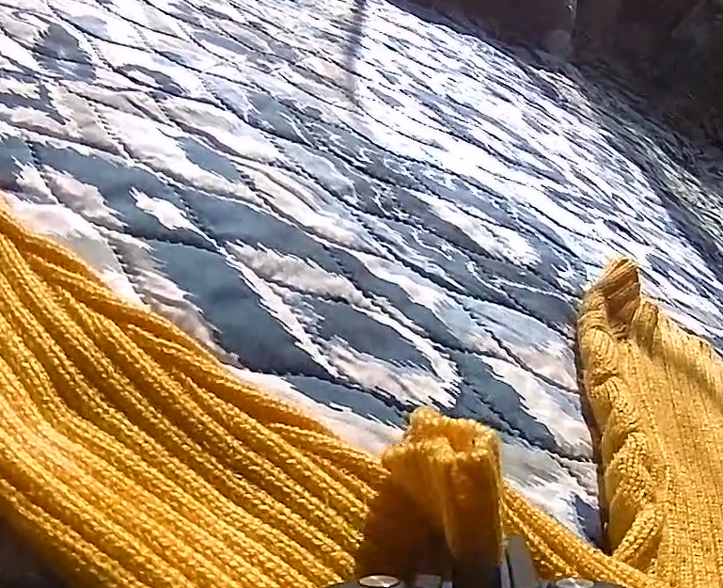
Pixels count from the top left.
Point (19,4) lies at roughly 13.1 inches from the camera.
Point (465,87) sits 25.3 inches from the camera.
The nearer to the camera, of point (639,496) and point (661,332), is point (639,496).
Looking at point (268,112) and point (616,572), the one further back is point (268,112).
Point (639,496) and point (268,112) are 10.3 inches apart.
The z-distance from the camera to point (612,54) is 62.9 inches.
